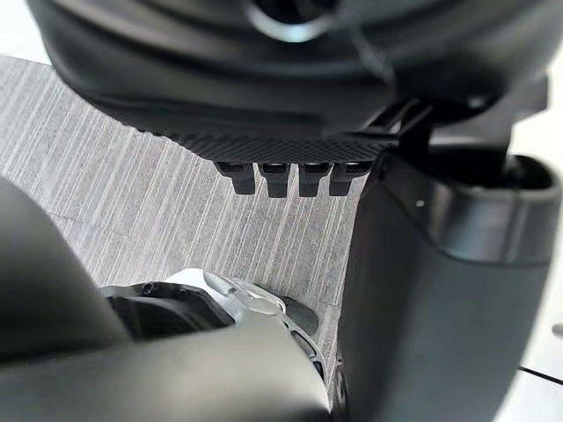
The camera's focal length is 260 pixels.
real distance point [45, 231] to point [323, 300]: 61 centimeters.
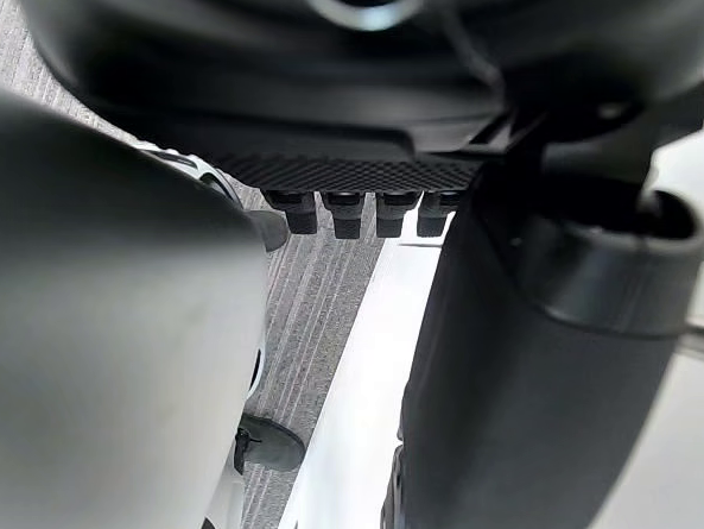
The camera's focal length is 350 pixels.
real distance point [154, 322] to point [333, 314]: 53 centimeters.
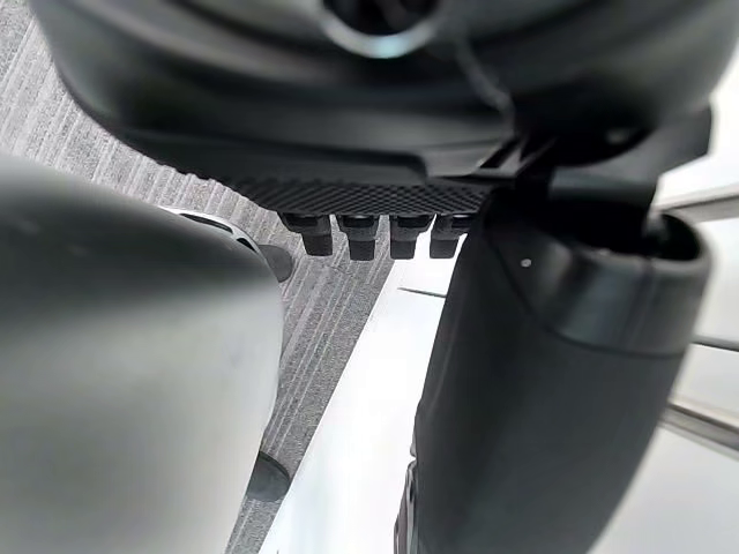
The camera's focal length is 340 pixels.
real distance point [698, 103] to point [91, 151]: 72 centimeters.
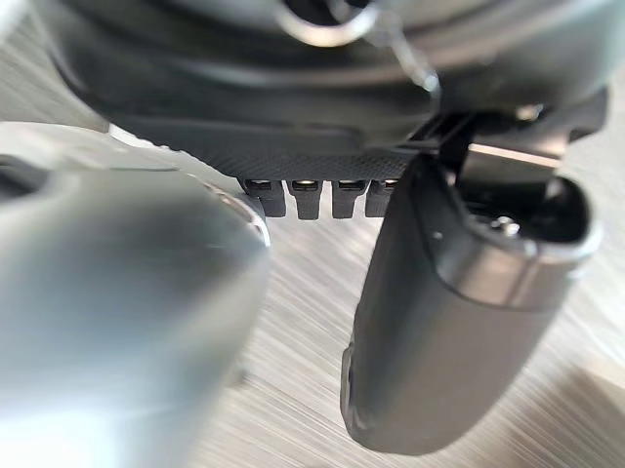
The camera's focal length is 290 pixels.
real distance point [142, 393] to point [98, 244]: 6 centimeters.
